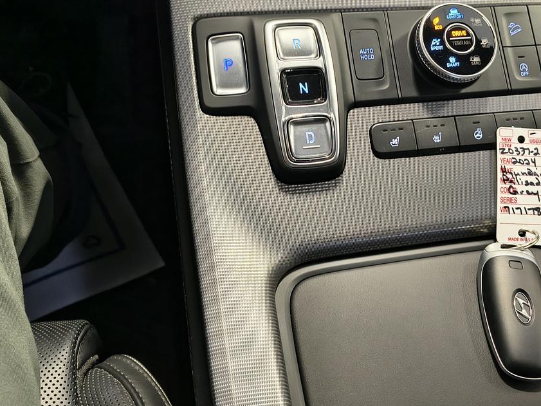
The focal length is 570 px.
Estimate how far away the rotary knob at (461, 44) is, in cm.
37.1
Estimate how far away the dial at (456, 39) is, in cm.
37.1
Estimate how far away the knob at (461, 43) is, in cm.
37.1
